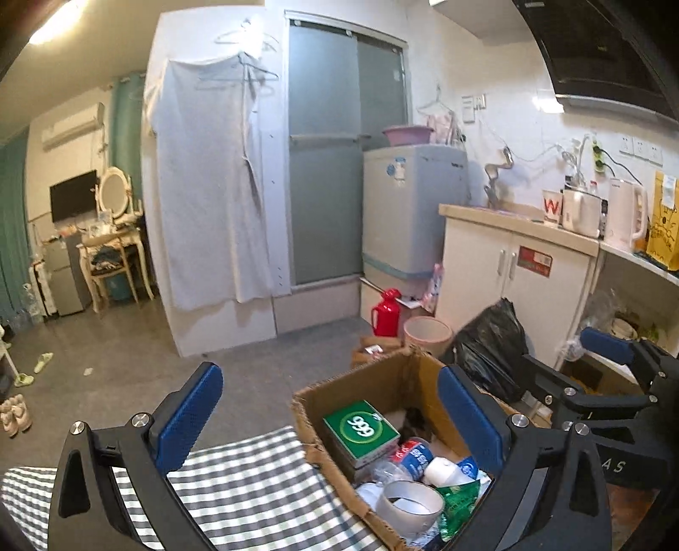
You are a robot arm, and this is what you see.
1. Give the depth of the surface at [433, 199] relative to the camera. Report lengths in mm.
1121
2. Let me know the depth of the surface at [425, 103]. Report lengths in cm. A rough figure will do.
136
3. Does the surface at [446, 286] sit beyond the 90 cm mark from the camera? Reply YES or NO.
YES
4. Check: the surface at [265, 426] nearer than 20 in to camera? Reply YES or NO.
NO
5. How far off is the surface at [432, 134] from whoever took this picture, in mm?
1355
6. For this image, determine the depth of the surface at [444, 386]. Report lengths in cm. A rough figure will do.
10
